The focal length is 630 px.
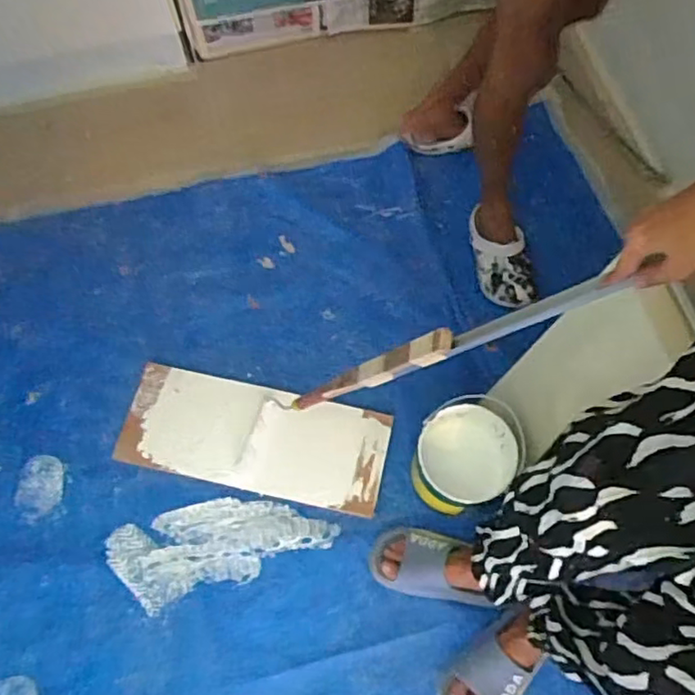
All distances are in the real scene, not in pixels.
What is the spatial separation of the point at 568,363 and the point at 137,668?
0.96 metres

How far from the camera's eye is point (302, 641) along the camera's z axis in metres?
1.18

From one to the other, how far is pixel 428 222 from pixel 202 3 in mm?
771

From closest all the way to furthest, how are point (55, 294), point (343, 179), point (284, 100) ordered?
point (55, 294) → point (343, 179) → point (284, 100)

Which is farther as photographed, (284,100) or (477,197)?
(284,100)

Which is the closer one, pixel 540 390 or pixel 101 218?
pixel 540 390

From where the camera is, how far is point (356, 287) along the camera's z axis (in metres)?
1.45

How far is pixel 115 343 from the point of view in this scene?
4.526ft

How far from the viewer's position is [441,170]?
5.037ft

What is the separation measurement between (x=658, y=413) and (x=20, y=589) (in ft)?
3.90

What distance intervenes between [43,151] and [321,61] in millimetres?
768

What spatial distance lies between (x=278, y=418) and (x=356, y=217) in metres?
0.53

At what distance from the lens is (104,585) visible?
1.22 metres

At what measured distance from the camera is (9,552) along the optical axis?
1236mm

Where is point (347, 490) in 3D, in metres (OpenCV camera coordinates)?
(0.001, 0.284, 1.254)

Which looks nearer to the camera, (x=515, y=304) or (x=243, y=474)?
(x=243, y=474)

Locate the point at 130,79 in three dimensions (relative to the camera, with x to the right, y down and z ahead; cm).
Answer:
(-57.1, -70.8, 166.8)

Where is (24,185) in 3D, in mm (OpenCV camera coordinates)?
(-785, -394, 1540)

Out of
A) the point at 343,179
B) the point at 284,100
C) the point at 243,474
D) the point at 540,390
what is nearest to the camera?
the point at 540,390

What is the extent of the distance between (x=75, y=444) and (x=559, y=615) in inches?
38.25

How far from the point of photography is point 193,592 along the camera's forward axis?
1.21m

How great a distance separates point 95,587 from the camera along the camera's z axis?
122.2cm

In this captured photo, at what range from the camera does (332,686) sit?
3.742ft
